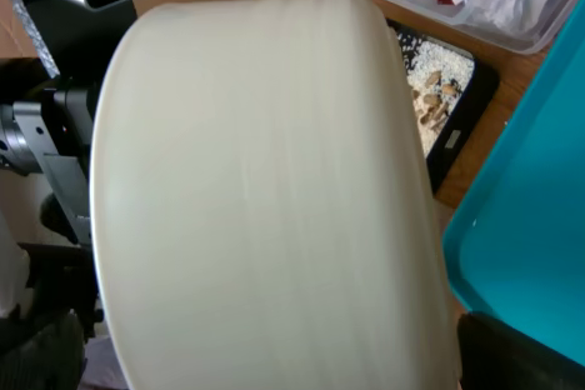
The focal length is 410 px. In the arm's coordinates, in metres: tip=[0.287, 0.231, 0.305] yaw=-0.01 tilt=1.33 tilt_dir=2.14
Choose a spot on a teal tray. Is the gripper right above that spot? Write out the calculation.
Teal tray: at (556, 244)
Where the gripper would land: right of the image
Gap right in the image ~ -0.106 m
Gap up in the image ~ 0.109 m
Image right, in the arm's axes = (cos(yaw), sin(yaw)) = (cos(-0.01), sin(-0.01)) = (1.000, -0.010)
Image up, in the arm's axes = (-sin(yaw), cos(yaw)) = (0.010, 1.000)
Move = gap right * image right + gap up * image up = -0.106 * (1.000, -0.010) + 0.109 * (0.010, 1.000) = (-0.105, 0.110) m
Goal = tip + move = (0.287, 0.231) + (-0.105, 0.110) = (0.182, 0.341) m
Length of the move = sqrt((-0.105)**2 + 0.110**2) = 0.152 m
Lined up (within 0.02 m)? 0.152 >= 0.02, so no
